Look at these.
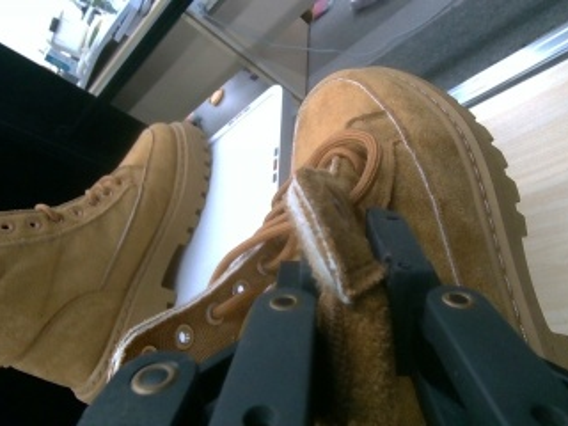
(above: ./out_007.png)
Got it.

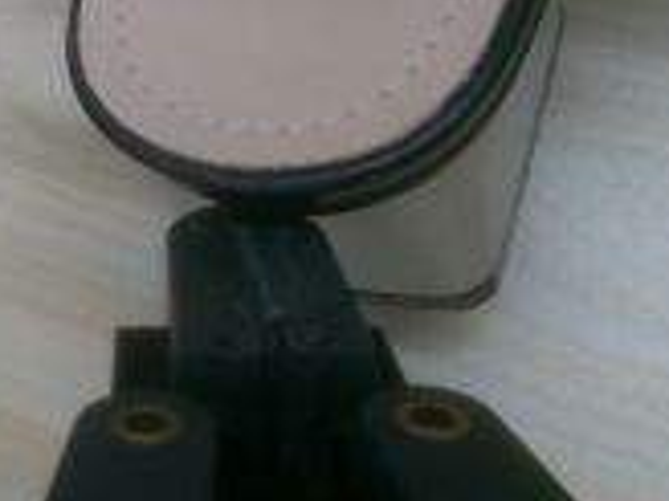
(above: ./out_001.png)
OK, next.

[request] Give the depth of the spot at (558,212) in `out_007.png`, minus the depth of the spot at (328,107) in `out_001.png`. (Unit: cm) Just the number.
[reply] 20.6
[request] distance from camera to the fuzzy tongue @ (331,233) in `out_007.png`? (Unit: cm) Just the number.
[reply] 8.7
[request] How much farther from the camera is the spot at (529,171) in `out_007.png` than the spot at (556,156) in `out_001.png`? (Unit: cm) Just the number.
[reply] 17.1
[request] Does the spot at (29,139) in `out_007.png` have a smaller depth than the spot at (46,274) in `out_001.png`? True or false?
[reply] False
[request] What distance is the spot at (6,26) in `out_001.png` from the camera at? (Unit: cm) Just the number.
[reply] 17.4
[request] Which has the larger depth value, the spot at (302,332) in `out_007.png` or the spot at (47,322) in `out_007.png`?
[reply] spot at (47,322) in `out_007.png`
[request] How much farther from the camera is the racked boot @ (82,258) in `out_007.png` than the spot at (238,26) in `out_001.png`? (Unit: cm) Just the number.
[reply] 20.8
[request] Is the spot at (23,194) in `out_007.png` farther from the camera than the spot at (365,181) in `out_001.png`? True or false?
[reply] True
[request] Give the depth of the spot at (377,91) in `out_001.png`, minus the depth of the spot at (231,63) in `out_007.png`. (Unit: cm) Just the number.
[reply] -169.0
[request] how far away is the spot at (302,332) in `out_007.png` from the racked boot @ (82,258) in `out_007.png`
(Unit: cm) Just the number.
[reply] 28.3
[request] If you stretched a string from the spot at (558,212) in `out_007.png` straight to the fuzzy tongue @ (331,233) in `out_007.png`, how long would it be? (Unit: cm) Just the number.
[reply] 29.8
